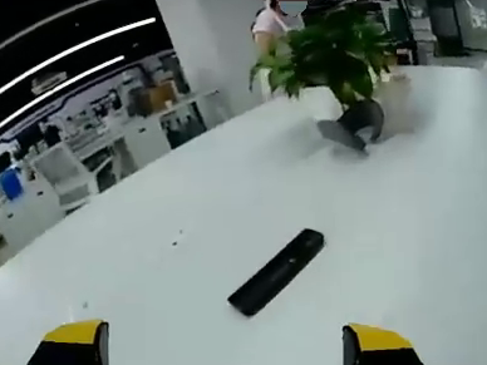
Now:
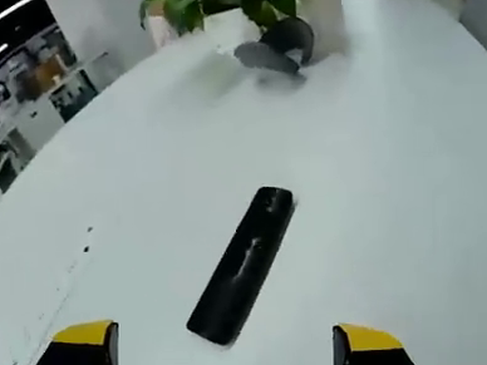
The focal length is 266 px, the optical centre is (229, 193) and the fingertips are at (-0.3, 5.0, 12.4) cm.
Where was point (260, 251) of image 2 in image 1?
[292, 266]
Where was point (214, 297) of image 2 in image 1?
[253, 286]
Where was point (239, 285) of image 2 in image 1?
[272, 283]
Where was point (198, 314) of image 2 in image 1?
[239, 293]
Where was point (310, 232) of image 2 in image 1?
[334, 264]
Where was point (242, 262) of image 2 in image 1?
[279, 270]
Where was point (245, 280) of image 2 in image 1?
[277, 281]
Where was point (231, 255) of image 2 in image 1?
[273, 264]
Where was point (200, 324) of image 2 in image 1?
[237, 300]
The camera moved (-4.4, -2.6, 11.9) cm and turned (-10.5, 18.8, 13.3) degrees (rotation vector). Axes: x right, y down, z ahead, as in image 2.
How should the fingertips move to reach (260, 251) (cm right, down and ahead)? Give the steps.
In image 1: (292, 266)
Lens distortion: too large to triangulate
Depth ~ 22.0 cm
Right of the camera = (x - centre x) * depth / focal length = (260 - 229) * 22.0 / 266 = 2.6 cm
Down from the camera = (y - centre y) * depth / focal length = (251 - 193) * 22.0 / 266 = 4.8 cm
From the fingertips = (right, down, depth) - fingertips = (2.6, 4.8, 22.0) - (-0.3, 5.0, 12.4) = (2.9, -0.2, 9.6) cm
Between the fingers? no
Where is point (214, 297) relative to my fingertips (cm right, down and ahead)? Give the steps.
In image 1: (253, 286)
Lens distortion: small
Without the rotation = (253, 286) rotated by (10.5, -18.8, -13.3) degrees = (181, 237)
Shift in y = 237 - 297 = -60 px
Pixels from centre = 237 - 193 = 44 px
Depth = (focal length * move down - pixels from centre * move ahead) / shift = (266 * (-2.6) - 44 * 11.9) / (-60) = (-691.6 - 523.6) / (-60) = -1215.2 / (-60) = 20.3 cm
Right of the camera ~ -1.2 cm
Down from the camera ~ 8.4 cm
From the fingertips = (right, down, depth) - fingertips = (-1.2, 8.4, 20.3) - (-0.3, 5.0, 12.4) = (-0.9, 3.4, 7.9) cm
Between the fingers? no
